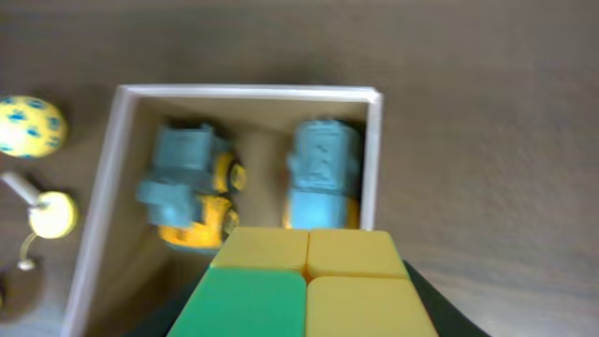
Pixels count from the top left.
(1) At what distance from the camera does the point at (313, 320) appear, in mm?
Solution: Approx. 62 millimeters
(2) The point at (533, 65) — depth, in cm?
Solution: Approx. 26.8 centimeters
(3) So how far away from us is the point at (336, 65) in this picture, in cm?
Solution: Approx. 30.8 centimeters
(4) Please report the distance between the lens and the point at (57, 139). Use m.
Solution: Approx. 0.338 meters
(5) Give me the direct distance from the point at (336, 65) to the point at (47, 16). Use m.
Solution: Approx. 0.411 meters
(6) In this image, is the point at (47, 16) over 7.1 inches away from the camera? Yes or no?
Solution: Yes
